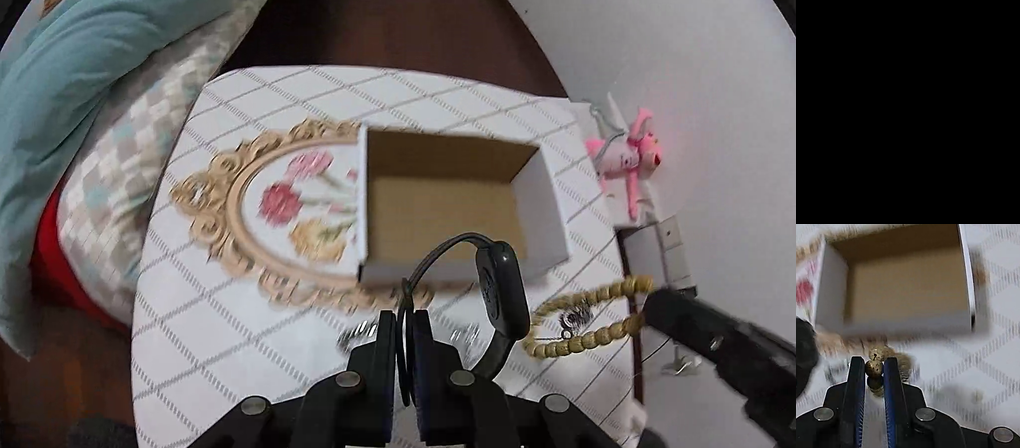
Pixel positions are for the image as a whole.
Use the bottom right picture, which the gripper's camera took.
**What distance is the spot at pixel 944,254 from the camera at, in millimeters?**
Roughly 328 millimeters

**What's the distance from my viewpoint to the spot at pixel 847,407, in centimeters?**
Roughly 8 centimeters

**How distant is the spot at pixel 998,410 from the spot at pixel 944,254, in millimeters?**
Roughly 211 millimeters

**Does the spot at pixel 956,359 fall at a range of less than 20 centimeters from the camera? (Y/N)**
N

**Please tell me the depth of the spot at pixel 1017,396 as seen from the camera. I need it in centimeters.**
Roughly 27 centimeters

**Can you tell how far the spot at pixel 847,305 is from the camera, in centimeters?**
Roughly 35 centimeters

